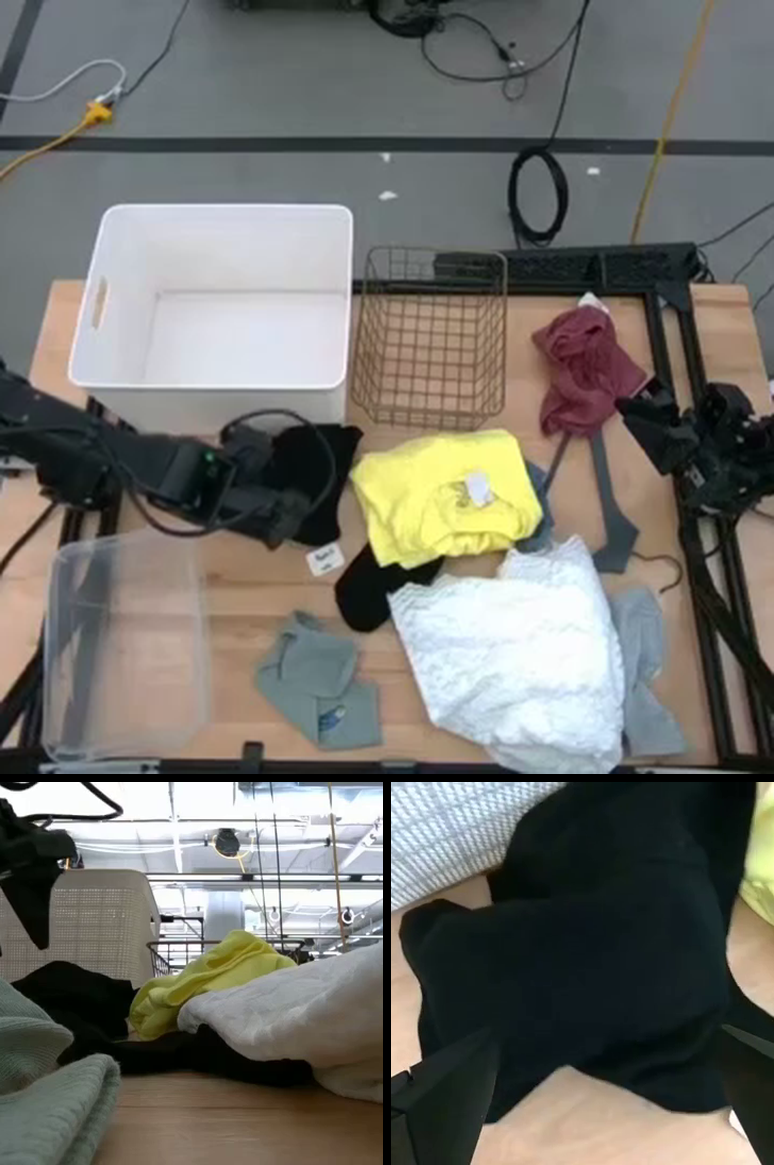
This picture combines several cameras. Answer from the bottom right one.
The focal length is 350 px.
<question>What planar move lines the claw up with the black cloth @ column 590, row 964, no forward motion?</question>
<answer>left by 0.1 inches / up by 0.3 inches</answer>
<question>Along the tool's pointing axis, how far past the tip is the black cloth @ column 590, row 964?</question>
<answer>1.9 inches</answer>
